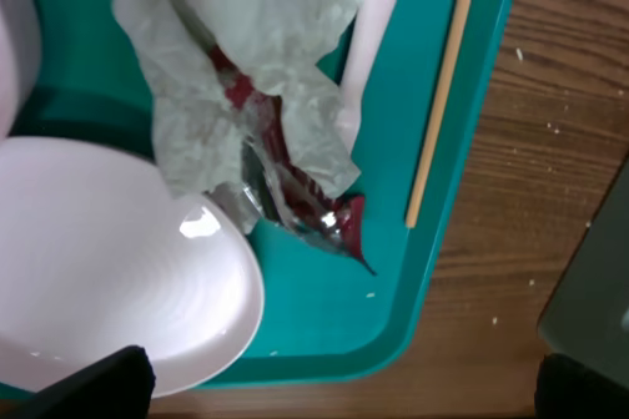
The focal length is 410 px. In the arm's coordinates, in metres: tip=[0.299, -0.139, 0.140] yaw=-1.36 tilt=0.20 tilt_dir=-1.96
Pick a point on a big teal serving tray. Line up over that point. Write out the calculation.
Big teal serving tray: at (340, 313)
Where the gripper would land: (308, 191)
Error right in the picture ≈ 0.022 m
Error up in the picture ≈ -0.126 m
Picture right, in the arm's axes = (cos(yaw), sin(yaw)) = (cos(-1.36), sin(-1.36)) = (0.209, -0.978)
Picture up, in the arm's axes = (-sin(yaw), cos(yaw)) = (0.978, 0.209)
Move = error right × picture right + error up × picture up = 0.022 × (0.209, -0.978) + (-0.126) × (0.978, 0.209) = (-0.119, -0.048) m
Goal = tip + move = (0.299, -0.139) + (-0.119, -0.048) = (0.180, -0.187) m
Distance to move = √((-0.119)² + (-0.048)²) = 0.128 m
Lined up to begin with (within 0.02 m)? 0.128 ≥ 0.02, so no
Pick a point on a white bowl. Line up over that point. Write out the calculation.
White bowl: at (96, 266)
Where the gripper would land: (308, 191)
Error right in the picture ≈ -0.120 m
Error up in the picture ≈ -0.065 m
Picture right, in the arm's axes = (cos(yaw), sin(yaw)) = (cos(-1.36), sin(-1.36)) = (0.209, -0.978)
Picture up, in the arm's axes = (-sin(yaw), cos(yaw)) = (0.978, 0.209)
Move = error right × picture right + error up × picture up = -0.120 × (0.209, -0.978) + (-0.065) × (0.978, 0.209) = (-0.089, 0.104) m
Goal = tip + move = (0.299, -0.139) + (-0.089, 0.104) = (0.210, -0.035) m
Distance to move = √((-0.089)² + 0.104²) = 0.137 m
Lined up to begin with (within 0.02 m)? 0.137 ≥ 0.02, so no
